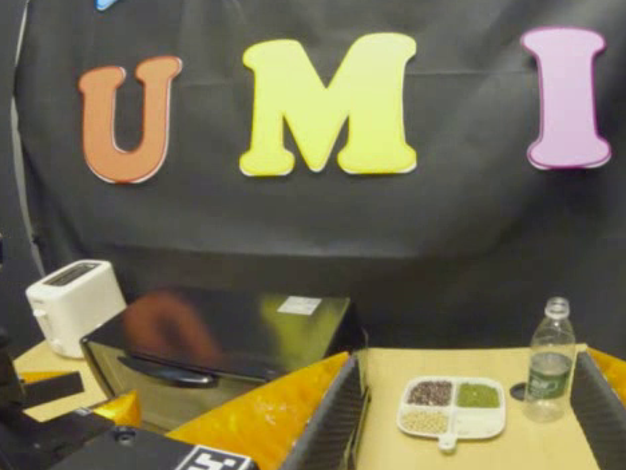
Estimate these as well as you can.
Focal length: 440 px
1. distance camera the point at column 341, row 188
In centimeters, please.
76.1 cm
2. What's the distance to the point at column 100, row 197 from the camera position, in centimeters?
90.9 cm
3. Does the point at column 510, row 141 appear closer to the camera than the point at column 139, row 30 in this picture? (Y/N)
Y
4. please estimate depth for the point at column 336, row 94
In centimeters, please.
72.6 cm
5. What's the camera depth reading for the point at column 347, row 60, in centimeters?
70.6 cm
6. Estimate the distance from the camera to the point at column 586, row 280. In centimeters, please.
67.0 cm
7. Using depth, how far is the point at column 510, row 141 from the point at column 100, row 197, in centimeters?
88.2 cm
